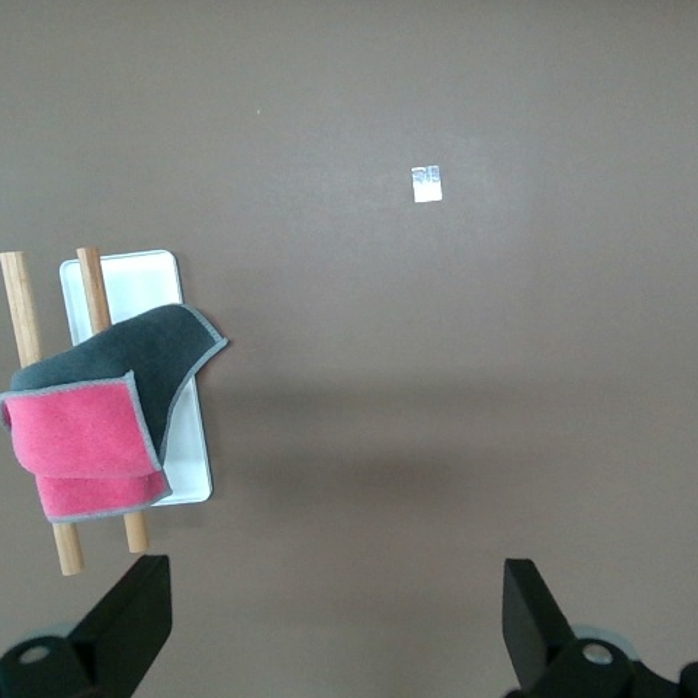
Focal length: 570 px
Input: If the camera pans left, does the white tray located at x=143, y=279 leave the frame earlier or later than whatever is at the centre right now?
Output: later
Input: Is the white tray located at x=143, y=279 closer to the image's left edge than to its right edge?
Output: yes
